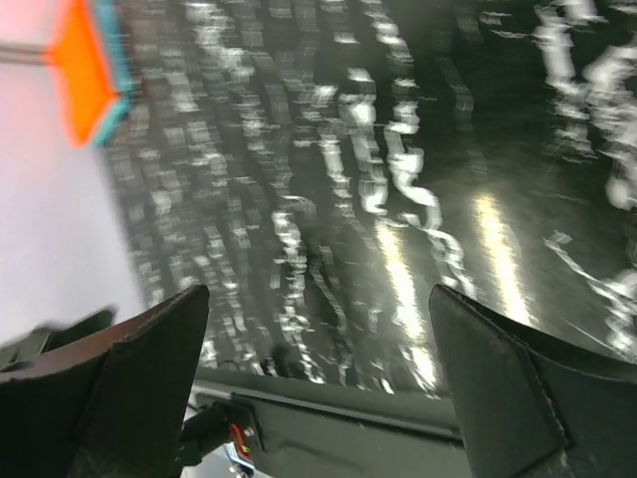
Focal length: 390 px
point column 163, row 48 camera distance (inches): 21
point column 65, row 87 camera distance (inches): 31
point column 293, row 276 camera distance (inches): 17
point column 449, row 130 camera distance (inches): 11
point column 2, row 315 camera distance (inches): 28
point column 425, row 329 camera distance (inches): 13
